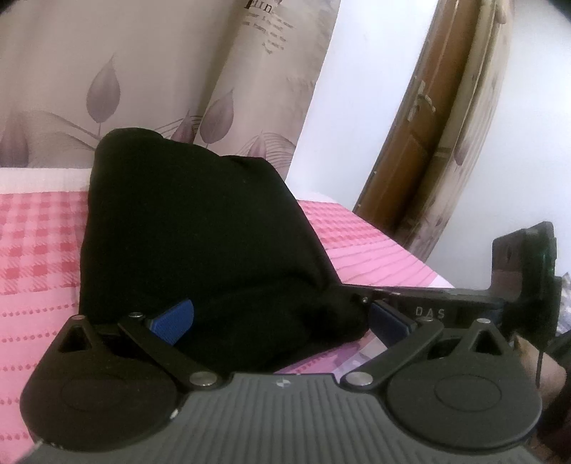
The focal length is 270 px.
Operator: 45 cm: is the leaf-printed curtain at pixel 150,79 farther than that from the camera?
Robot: no
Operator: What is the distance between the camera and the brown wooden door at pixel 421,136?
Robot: about 98.3 cm
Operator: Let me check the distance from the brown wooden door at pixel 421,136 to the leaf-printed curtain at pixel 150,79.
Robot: about 107.6 cm
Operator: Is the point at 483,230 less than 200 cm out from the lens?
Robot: yes
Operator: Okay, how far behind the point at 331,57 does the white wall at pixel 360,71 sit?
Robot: about 8.2 cm
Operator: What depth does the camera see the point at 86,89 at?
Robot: about 24.6 cm
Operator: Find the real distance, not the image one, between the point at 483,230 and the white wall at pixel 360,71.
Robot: about 120.4 cm
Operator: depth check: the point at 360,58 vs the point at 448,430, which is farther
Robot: the point at 360,58
